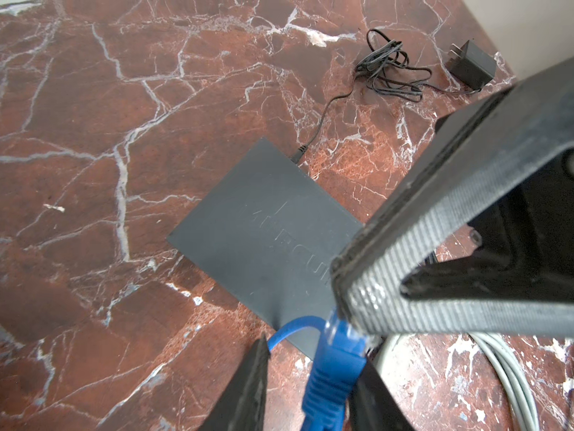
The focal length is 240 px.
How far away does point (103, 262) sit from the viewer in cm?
17.7

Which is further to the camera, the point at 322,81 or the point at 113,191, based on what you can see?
the point at 322,81

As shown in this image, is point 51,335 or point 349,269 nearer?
point 349,269

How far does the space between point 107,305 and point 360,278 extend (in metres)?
0.180

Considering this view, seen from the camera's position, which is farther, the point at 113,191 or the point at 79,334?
the point at 113,191

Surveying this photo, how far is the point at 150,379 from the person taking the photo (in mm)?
166

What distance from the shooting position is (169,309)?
0.178 metres

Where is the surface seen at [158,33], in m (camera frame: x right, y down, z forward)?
(-0.115, -0.153, 0.227)

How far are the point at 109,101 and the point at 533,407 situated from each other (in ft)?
1.460

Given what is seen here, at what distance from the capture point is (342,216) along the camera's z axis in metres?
0.197

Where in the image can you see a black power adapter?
(470, 67)

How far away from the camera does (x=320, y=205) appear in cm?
19.5

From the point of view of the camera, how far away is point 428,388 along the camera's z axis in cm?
20.4

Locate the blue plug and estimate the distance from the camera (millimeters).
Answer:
(332,365), 72 millimeters

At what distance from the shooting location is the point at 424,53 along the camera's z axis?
0.311 metres

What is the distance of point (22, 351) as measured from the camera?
0.157 metres

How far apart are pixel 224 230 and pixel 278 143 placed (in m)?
0.098

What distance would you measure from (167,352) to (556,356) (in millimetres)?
389

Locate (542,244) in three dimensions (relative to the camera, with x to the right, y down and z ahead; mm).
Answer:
(75, 8, 65)
